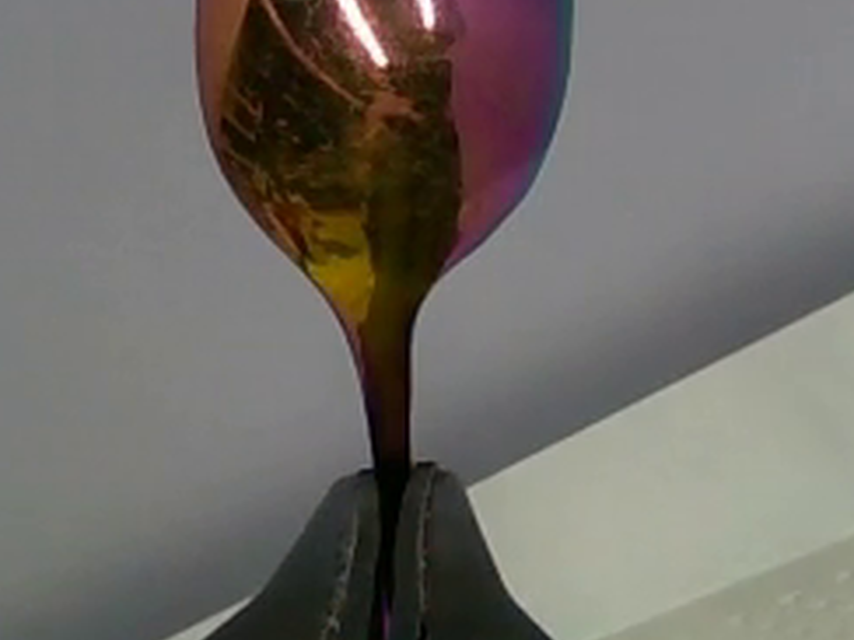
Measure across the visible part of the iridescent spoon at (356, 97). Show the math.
Actual size: about 3.2 cm
Edge pixels: (204, 97), (561, 97)
Apparent size = 561 - 204 = 357 px
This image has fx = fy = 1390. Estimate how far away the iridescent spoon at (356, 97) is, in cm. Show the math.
Distance = focal length * actual size / apparent size = 1390 * 3.2 / 357 = 12.5 cm
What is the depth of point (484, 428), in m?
0.48
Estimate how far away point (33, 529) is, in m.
0.46
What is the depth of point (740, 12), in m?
0.42
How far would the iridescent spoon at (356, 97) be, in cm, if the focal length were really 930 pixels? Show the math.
Distance = focal length * actual size / apparent size = 930 * 3.2 / 357 = 8.3 cm
